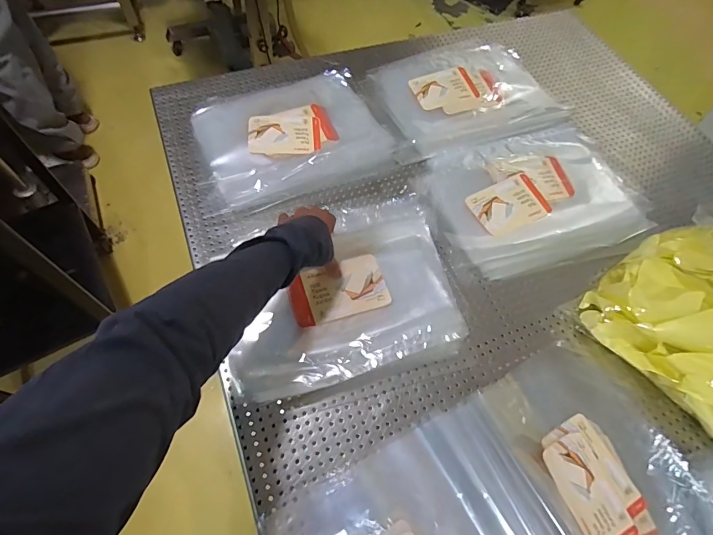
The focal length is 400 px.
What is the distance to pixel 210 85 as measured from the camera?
80.8cm

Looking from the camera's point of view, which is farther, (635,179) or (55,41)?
(55,41)

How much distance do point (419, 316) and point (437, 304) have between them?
3.5cm

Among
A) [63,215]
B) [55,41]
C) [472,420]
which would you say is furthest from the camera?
[55,41]

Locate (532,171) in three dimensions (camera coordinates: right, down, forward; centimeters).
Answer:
(30.6, -16.7, 70.9)

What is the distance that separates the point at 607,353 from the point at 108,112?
6.794ft

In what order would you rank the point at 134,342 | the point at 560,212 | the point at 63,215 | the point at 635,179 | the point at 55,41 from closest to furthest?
1. the point at 134,342
2. the point at 560,212
3. the point at 635,179
4. the point at 63,215
5. the point at 55,41

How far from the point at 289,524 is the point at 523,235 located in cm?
52.9

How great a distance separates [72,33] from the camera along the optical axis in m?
1.82

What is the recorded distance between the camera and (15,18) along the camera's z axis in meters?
1.22

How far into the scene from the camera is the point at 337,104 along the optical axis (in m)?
0.78

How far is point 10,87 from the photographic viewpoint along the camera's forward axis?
1.34 meters

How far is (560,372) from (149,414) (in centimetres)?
56.6

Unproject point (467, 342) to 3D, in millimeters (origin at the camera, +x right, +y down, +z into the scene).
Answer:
(166, 112, 611)

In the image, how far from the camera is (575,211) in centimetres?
68.5

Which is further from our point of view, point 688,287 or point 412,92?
point 412,92

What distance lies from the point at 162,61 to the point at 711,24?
2612 millimetres

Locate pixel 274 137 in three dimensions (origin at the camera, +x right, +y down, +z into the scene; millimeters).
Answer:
(-149, -235, 722)

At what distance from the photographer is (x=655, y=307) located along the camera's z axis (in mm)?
567

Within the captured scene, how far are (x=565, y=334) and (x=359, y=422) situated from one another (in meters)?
0.34

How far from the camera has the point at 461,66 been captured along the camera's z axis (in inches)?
32.82

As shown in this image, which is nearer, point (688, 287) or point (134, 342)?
point (134, 342)

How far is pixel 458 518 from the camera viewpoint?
0.51 m
